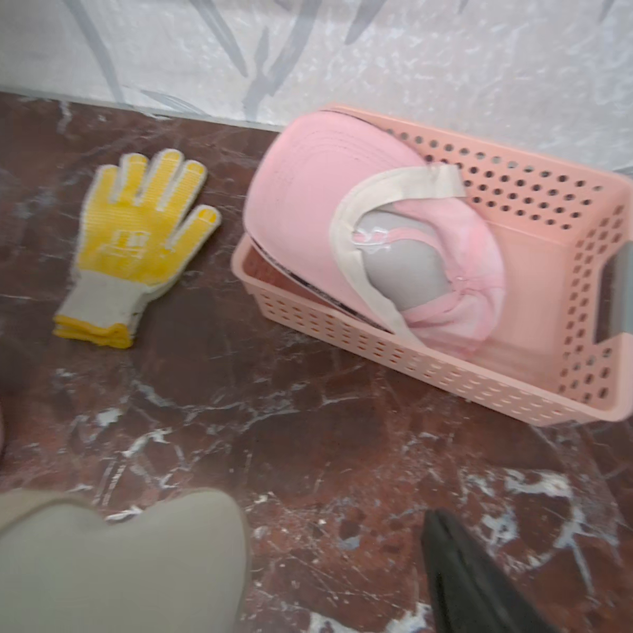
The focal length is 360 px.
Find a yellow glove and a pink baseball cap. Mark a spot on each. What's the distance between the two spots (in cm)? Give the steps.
Yellow glove: pixel (133, 251), depth: about 37.9 cm
Pink baseball cap: pixel (337, 170), depth: about 32.1 cm
Difference in the image plane: about 22.1 cm
Depth difference = 37.9 - 32.1 = 5.8 cm
Total distance = sqrt(difference in the image plane^2 + depth difference^2) = sqrt(22.1^2 + 5.8^2) = 22.8 cm
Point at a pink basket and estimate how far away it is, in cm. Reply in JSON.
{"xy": [552, 370], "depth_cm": 31.6}
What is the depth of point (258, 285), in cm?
27.7
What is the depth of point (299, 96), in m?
0.460
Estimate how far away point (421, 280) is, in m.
0.310
